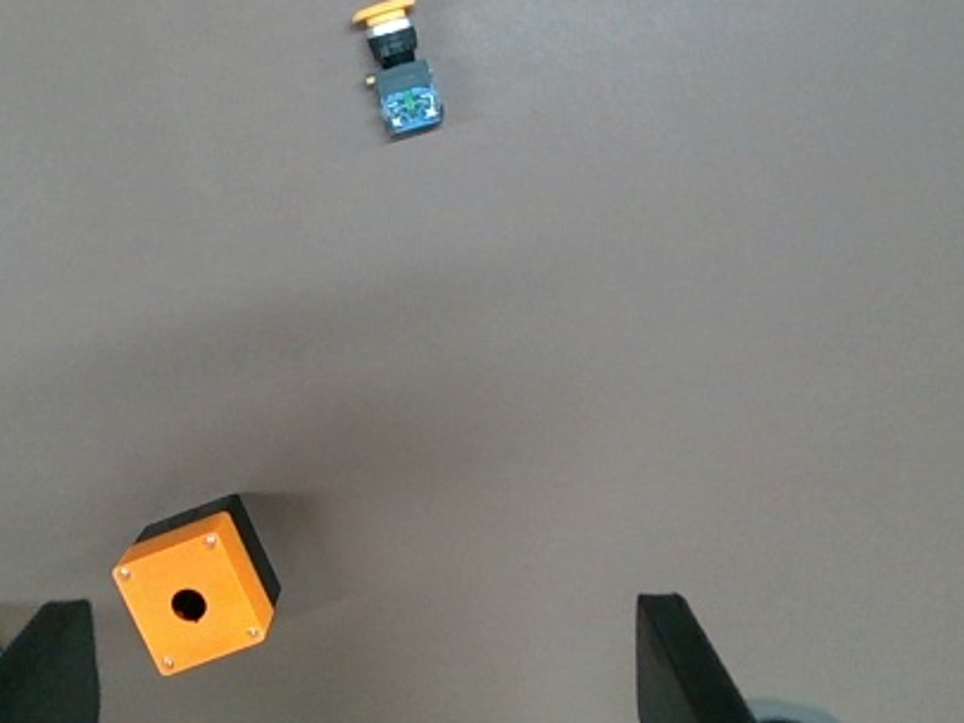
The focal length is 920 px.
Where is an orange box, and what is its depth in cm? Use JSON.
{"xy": [196, 579], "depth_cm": 55.7}
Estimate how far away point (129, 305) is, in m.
0.59
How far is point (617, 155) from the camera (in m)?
0.57
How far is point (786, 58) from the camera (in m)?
0.56
